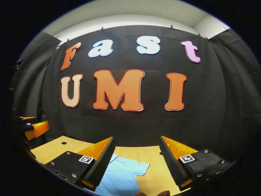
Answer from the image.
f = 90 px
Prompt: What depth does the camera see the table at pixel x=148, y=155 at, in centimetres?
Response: 47.3 cm.

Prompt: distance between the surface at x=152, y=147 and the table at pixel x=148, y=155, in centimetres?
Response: 11.4 cm.

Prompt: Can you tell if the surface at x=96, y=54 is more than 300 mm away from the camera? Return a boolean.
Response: True

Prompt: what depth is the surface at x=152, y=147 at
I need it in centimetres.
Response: 57.7 cm.

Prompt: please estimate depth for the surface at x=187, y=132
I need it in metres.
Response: 0.577 m.

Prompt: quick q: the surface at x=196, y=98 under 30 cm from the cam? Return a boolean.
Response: False

